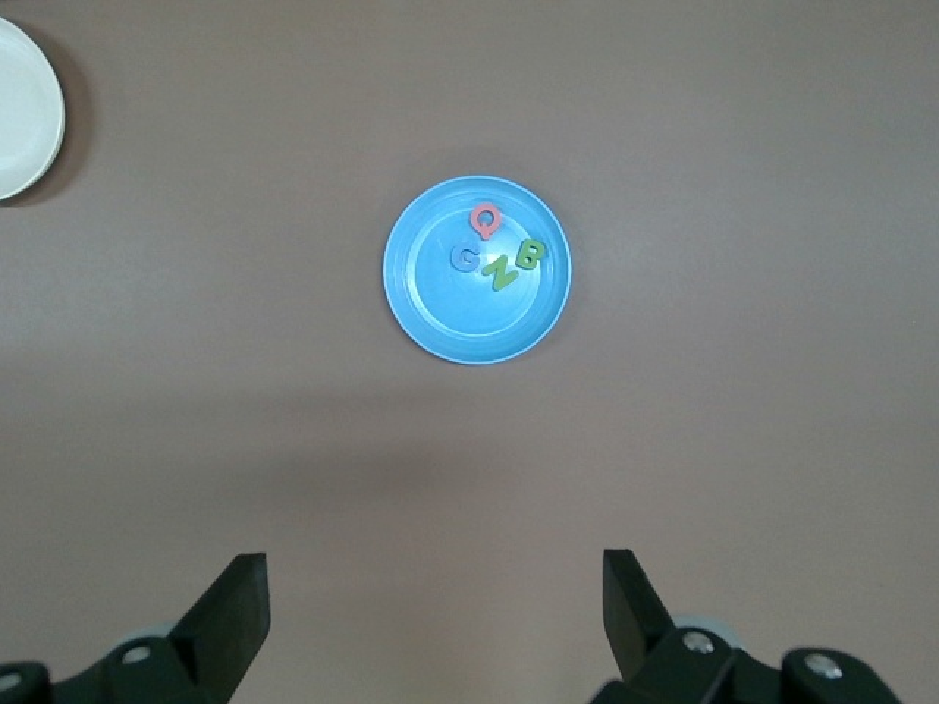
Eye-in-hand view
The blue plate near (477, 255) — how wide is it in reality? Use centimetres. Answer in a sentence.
I'd say 19.7 centimetres.

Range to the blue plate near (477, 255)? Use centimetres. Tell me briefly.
Somewhere near 61.4 centimetres.

